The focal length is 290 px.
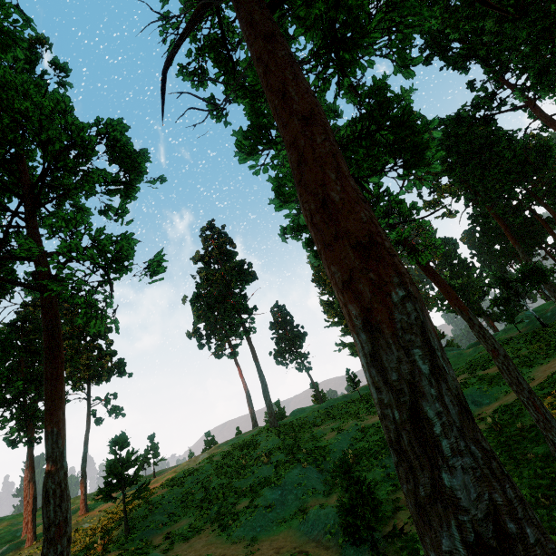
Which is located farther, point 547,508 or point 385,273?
point 547,508

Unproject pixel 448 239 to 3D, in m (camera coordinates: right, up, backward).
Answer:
(42.70, 9.65, -72.78)

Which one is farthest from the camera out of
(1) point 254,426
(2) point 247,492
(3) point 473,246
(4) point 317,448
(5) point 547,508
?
(3) point 473,246

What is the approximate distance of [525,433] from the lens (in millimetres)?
13429

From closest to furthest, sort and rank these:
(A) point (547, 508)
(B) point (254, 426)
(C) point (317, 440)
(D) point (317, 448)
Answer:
(A) point (547, 508), (D) point (317, 448), (C) point (317, 440), (B) point (254, 426)

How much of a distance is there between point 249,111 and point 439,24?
29.2 meters

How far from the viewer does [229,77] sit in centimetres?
832

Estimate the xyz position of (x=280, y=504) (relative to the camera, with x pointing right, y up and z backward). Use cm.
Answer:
(16, -1273, -1657)

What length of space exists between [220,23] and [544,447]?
18.4 meters

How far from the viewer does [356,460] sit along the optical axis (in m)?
19.0

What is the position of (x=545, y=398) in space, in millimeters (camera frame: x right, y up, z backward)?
(13869, -6225, -15262)

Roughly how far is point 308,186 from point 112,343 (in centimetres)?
4211

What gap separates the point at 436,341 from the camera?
1.62 m

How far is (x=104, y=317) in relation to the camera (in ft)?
29.1

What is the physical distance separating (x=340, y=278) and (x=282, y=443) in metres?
27.5

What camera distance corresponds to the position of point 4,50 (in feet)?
28.2

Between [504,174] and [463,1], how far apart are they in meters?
16.8

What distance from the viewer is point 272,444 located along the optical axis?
26060 mm

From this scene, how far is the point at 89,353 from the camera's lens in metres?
35.8

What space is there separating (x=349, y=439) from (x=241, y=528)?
9.88 meters

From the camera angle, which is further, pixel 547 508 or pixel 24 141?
pixel 24 141

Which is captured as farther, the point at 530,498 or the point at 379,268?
the point at 530,498

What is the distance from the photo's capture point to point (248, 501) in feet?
62.9
